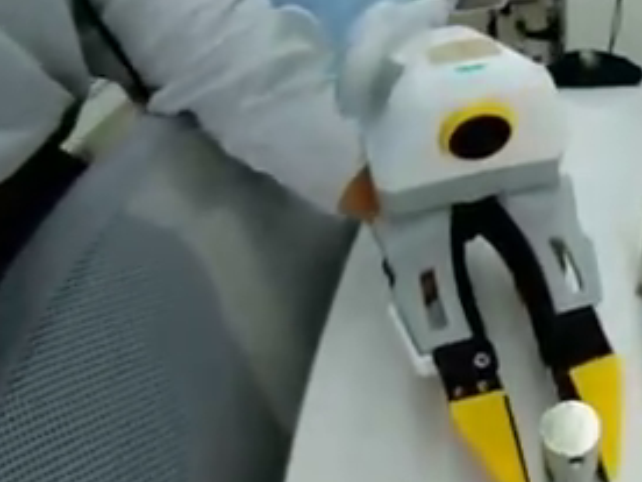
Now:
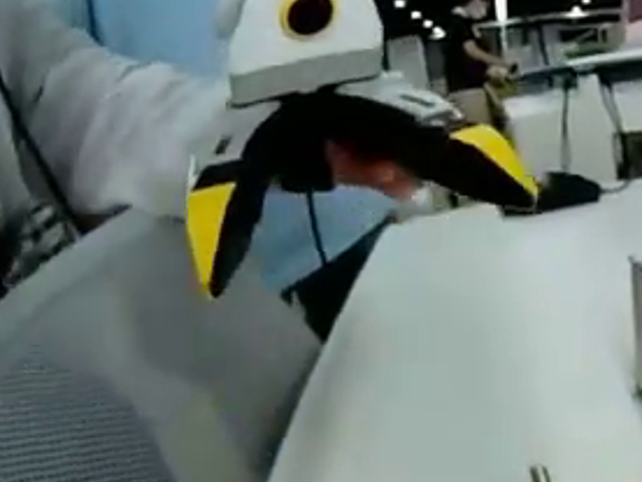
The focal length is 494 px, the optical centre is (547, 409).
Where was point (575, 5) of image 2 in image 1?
out of view
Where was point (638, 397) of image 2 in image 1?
[638, 292]
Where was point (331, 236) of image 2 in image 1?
hidden
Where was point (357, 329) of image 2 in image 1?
hidden
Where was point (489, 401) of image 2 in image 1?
hidden
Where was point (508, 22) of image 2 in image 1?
out of view
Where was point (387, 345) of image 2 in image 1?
hidden
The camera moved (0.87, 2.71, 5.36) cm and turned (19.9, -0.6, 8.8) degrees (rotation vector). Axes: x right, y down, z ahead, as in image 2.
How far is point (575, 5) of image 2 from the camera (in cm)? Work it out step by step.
Match in image 1: out of view, so can't triangulate
Depth ≈ 401.1 cm
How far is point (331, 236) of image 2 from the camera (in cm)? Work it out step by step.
Match in image 1: hidden, so can't triangulate
Depth ≈ 50.5 cm
